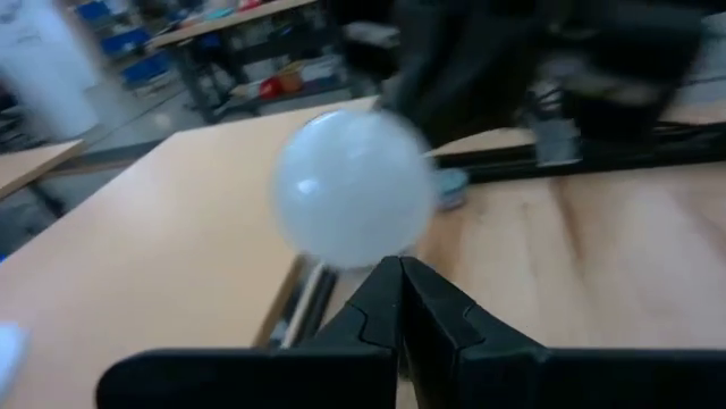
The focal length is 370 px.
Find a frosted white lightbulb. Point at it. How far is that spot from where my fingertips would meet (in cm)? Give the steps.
Where the fingertips would meet: at (400, 272), depth ~ 11.0 cm
Frosted white lightbulb: at (354, 193), depth ~ 13.0 cm
Forward = object depth - fingertip depth = 13.0 - 11.0 = 2.0 cm
Right of the fingertips ~ -1.4 cm
Down from the fingertips ~ -2.4 cm
Total distance = sqrt(forward**2 + right**2 + down**2) = sqrt(2.0**2 + (-1.4)**2 + (-2.4)**2) = 3.4 cm
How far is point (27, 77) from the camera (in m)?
3.92
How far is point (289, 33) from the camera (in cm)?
275.4
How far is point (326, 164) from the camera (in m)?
0.13
